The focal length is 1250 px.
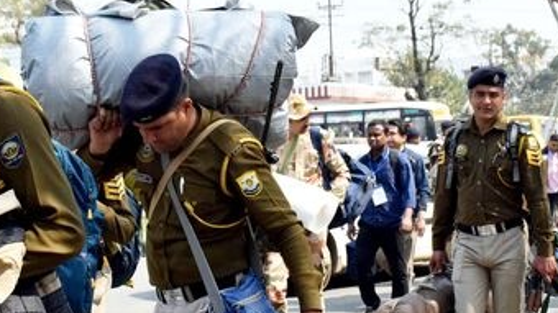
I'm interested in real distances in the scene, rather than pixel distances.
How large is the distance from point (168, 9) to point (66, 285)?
1945 millimetres

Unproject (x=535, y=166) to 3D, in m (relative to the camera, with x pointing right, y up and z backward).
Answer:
(1.48, -0.06, -7.21)

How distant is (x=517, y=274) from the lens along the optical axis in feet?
23.2

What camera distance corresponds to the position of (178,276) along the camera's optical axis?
476cm

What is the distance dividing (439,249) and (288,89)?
2.62 m

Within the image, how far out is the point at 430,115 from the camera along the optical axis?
1533 inches

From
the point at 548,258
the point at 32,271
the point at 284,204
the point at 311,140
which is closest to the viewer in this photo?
the point at 32,271

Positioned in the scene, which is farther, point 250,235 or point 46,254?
point 250,235

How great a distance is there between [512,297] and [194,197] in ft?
9.46

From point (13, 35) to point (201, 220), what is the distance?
49.5 m

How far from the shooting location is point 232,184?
15.3 feet

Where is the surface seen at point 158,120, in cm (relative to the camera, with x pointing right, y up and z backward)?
(-44, 13, -460)

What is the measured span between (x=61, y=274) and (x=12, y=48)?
49.5 metres

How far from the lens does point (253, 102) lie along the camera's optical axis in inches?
201

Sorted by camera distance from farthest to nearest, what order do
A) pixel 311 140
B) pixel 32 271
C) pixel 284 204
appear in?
pixel 311 140, pixel 284 204, pixel 32 271

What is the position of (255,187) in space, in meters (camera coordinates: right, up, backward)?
(-0.09, -0.11, -4.61)

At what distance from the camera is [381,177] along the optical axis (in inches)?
443

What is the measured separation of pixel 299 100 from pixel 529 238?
88.1 inches

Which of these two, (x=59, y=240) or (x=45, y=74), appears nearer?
(x=59, y=240)

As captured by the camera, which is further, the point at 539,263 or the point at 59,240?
the point at 539,263

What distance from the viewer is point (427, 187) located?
1246cm

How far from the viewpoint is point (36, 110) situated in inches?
129

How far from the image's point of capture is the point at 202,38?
4979mm
